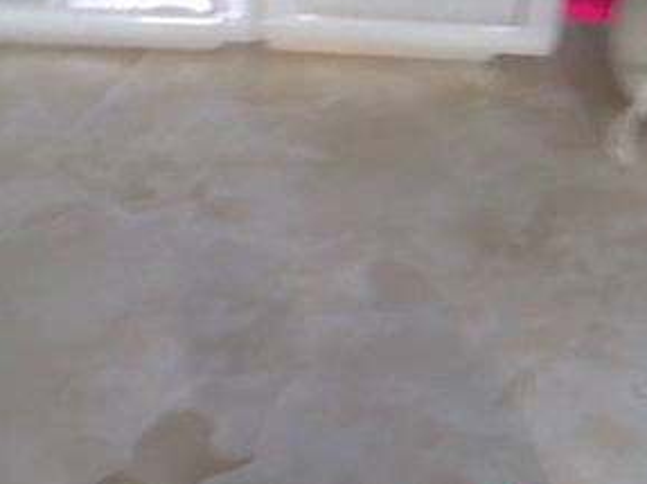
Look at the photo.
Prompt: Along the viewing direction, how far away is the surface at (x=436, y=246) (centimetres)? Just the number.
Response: 32.7

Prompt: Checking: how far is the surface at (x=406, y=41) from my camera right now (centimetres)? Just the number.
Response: 36.4

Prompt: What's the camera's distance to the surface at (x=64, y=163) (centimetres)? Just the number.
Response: 32.2

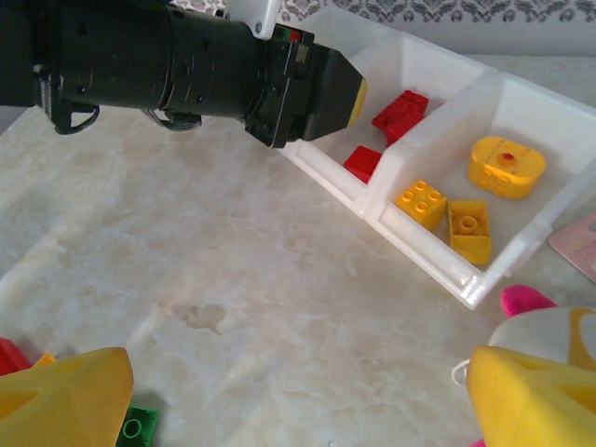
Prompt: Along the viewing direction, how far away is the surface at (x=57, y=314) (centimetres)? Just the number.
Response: 38.6

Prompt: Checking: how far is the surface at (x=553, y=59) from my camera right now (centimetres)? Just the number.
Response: 44.1

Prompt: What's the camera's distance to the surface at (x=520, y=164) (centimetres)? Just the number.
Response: 32.9

